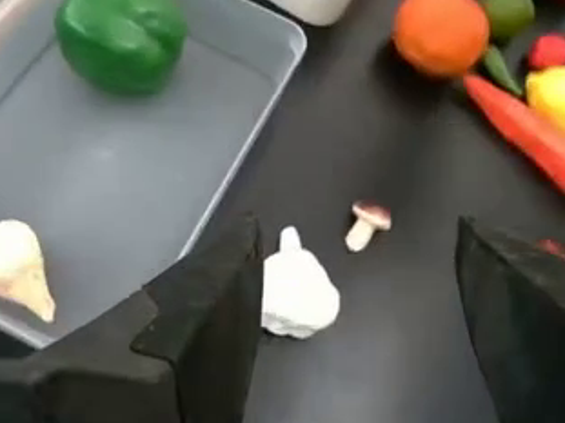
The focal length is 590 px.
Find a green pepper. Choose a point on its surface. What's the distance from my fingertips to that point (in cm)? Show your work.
Where the fingertips would meet: at (363, 239), depth ≈ 11.0 cm
Green pepper: at (118, 22), depth ≈ 38.6 cm
Forward = object depth - fingertip depth = 38.6 - 11.0 = 27.6 cm
Right of the fingertips ≈ -13.5 cm
Down from the fingertips ≈ -9.4 cm
Straight-line distance = √(forward² + right² + down²) = √(27.6² + (-13.5)² + (-9.4)²) = 32.1 cm
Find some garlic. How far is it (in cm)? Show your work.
Pixel: (2, 260)
Edge pixels: (1, 297), (34, 232)
Size in pixels = √((34 - 1)² + (297 - 232)²) = 73 px
Physical size ≈ 4.1 cm
Distance = focal length × physical size / size in pixels = 590 × 4.1 / 73 = 33.1 cm
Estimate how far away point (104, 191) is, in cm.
40.4
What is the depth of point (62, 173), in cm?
40.4
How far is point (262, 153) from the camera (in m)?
0.441
